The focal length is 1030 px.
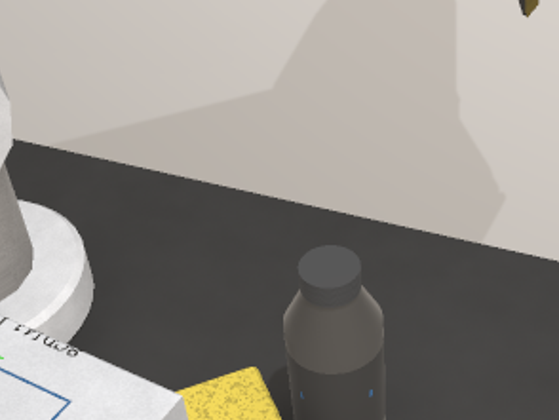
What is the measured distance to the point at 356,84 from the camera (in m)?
0.880

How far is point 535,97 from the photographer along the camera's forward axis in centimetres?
81.3

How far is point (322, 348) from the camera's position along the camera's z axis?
49.6 cm

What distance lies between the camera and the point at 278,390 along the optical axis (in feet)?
1.943

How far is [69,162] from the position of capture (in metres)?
0.779

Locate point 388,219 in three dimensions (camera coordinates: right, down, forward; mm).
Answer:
(102, 9, 961)

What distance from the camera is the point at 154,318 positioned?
0.646 metres

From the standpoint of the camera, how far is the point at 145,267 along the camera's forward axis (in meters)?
0.684

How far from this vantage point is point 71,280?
629 mm

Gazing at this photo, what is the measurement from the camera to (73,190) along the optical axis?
2.467 feet
